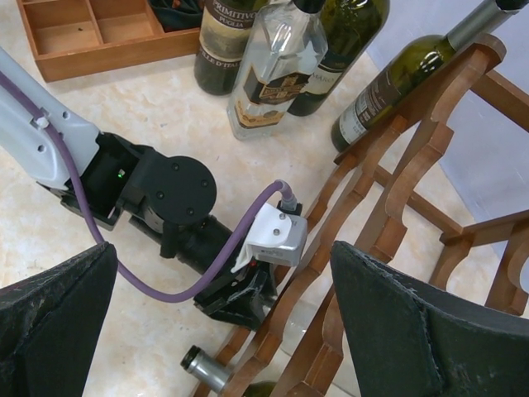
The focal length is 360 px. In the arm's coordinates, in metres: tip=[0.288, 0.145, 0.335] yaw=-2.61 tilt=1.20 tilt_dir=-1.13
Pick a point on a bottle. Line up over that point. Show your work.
Bottle: pixel (426, 54)
Where the gripper would land: (169, 297)
Offset right in the picture ≈ 0.243 m
Offset up in the picture ≈ 0.242 m
Picture right, in the arm's axes = (cos(yaw), sin(yaw)) = (cos(-2.61), sin(-2.61)) = (-0.862, -0.507)
Picture up, in the arm's axes = (-sin(yaw), cos(yaw)) = (0.507, -0.862)
Move = offset right × picture right + offset up × picture up = 0.243 × (-0.862, -0.507) + 0.242 × (0.507, -0.862) = (-0.087, -0.332) m
New position = tip + move = (0.288, 0.145) + (-0.087, -0.332) = (0.201, -0.187) m
Distance to move = √((-0.087)² + (-0.332)²) = 0.343 m
Already lined up (within 0.02 m)? 0.343 ≥ 0.02, so no
